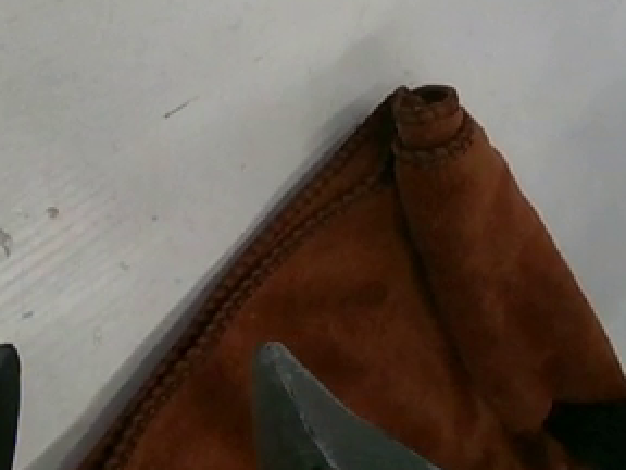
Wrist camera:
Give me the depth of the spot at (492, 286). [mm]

~288 mm

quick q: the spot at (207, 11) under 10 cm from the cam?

No

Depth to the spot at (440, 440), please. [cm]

~30.0 cm

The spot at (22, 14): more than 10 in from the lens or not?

No

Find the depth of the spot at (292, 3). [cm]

~26.5 cm

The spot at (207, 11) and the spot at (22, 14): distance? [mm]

~58 mm

